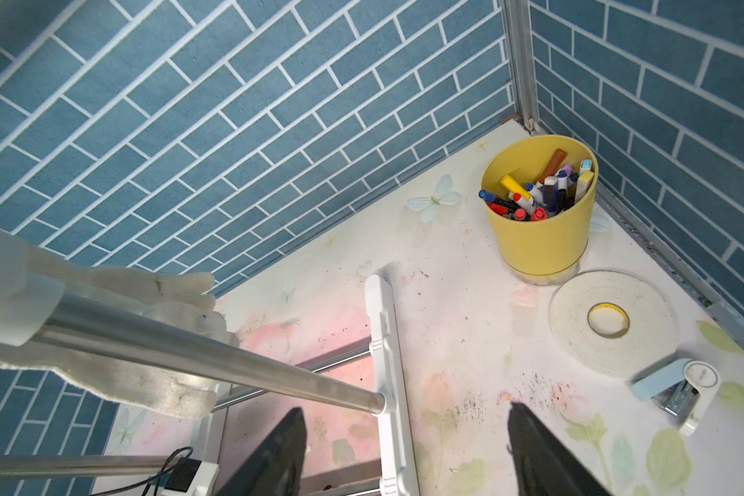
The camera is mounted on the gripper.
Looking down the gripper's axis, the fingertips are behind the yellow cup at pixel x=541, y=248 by 9 inches.
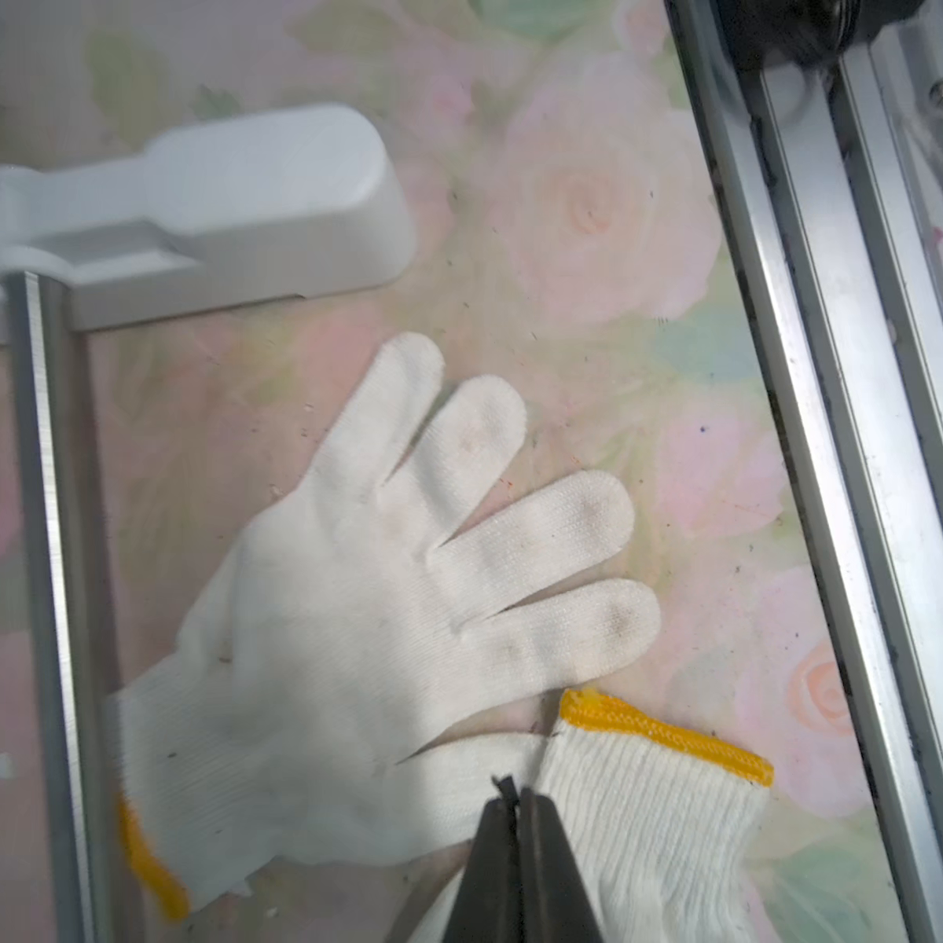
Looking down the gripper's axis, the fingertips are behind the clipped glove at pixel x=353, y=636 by 3 inches.
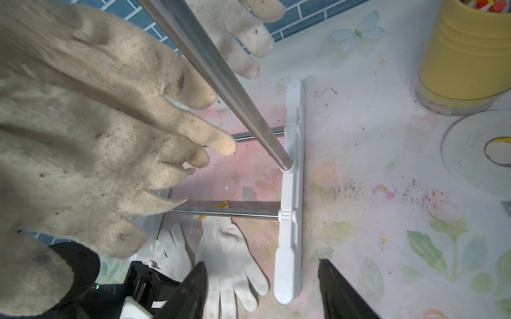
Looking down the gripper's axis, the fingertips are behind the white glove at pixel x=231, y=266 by 6 inches.
